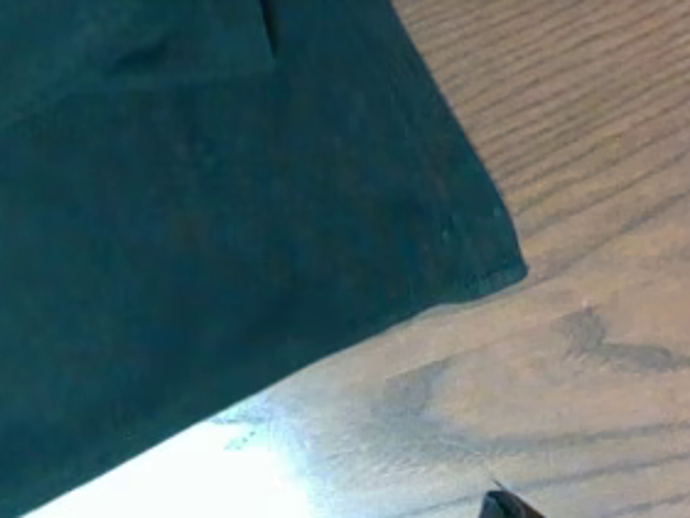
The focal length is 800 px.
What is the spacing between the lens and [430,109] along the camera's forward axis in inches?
11.67

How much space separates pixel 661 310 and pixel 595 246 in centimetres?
3.5

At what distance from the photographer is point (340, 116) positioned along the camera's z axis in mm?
292

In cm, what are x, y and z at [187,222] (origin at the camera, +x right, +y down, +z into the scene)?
(-5.8, -1.3, 28.7)

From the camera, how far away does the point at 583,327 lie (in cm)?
31.4

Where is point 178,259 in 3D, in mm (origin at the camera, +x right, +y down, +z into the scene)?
(-62, 0, 288)

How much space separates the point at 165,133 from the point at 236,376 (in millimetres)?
93

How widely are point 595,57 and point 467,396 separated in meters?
0.132

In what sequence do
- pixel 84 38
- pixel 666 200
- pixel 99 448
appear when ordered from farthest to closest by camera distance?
pixel 666 200
pixel 99 448
pixel 84 38

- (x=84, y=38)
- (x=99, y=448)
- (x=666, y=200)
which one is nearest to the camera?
(x=84, y=38)

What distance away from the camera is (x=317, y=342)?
0.298 meters

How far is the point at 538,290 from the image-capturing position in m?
0.310

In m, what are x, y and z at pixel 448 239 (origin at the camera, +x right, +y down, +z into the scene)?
(0.036, -0.007, 0.302)

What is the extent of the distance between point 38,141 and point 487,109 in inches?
6.44

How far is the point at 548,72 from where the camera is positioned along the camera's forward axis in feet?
0.993

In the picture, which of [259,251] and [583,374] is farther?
[583,374]

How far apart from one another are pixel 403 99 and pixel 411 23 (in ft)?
0.090

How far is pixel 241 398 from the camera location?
0.296 meters

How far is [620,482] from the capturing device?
1.055ft

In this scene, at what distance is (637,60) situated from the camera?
1.006ft

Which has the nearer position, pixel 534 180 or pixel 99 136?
pixel 99 136

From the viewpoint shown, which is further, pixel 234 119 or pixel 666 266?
pixel 666 266

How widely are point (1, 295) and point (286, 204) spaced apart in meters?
0.110
